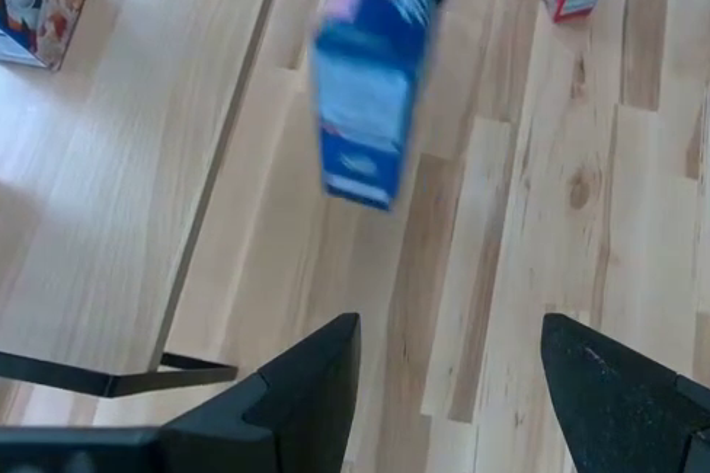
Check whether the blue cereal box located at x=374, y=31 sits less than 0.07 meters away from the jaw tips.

No.

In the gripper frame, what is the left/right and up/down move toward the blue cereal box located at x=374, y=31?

Left: 0.025 meters and up: 0.073 meters.

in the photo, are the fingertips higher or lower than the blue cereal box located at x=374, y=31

Lower.

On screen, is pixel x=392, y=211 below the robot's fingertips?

No.

